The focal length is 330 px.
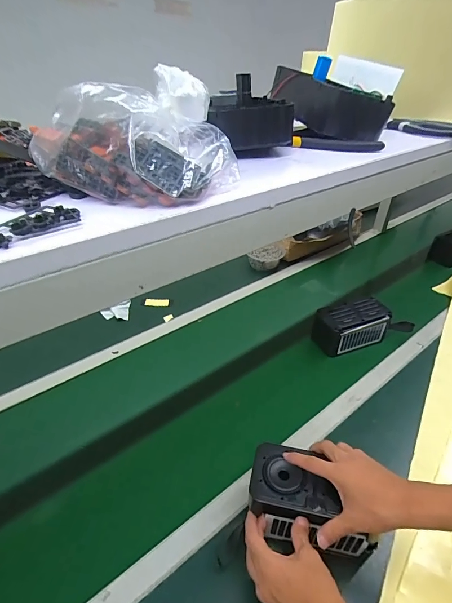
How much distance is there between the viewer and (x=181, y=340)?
2.879 feet

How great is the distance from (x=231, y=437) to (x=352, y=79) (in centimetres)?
64.5

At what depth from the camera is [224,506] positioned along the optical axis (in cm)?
53.5

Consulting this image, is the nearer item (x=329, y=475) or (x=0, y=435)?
(x=329, y=475)

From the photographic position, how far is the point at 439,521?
36.2cm

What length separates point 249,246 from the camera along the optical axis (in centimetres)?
30.4

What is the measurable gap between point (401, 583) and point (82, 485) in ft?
1.723

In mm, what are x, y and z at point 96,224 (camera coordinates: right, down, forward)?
(-107, -63, 273)

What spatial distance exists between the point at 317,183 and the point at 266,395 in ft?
1.731

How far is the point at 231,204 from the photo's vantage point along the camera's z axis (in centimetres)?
26.7

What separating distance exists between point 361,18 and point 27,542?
95.3 cm

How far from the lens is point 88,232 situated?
10.80 inches

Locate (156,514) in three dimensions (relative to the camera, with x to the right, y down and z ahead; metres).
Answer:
(-0.127, 0.389, 0.605)

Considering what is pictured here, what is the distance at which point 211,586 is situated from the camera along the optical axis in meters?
0.466

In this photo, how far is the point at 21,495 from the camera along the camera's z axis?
1.837ft

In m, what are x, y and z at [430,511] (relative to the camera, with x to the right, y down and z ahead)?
(0.225, 0.231, 0.364)

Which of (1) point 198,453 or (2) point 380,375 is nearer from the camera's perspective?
(1) point 198,453

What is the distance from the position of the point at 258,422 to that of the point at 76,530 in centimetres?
37.4

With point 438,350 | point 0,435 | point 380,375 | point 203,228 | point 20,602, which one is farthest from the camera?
point 438,350

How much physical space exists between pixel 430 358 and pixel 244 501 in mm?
556

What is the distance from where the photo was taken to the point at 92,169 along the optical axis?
24.3 centimetres

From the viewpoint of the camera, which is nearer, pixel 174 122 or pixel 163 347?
pixel 174 122

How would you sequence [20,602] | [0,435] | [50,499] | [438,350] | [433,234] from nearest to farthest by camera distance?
[20,602], [50,499], [0,435], [438,350], [433,234]
